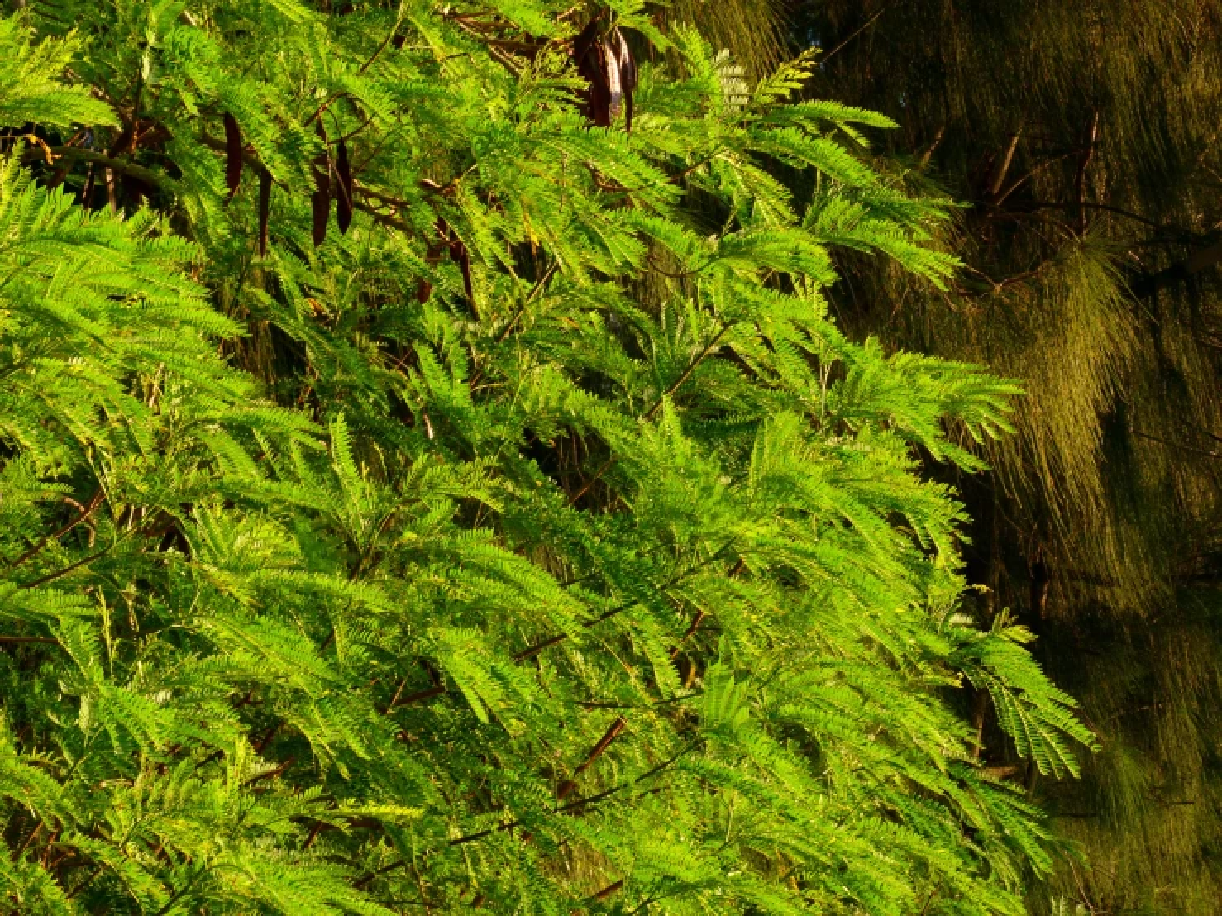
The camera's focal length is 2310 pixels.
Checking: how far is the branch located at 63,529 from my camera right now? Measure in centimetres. 245.1 cm
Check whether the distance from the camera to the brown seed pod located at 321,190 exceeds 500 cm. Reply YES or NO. NO
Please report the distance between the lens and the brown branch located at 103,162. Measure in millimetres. 2617 mm
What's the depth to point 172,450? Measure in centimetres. 245.8 cm
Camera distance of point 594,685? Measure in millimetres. 2667 mm
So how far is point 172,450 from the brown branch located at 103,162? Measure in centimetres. 37.9 cm
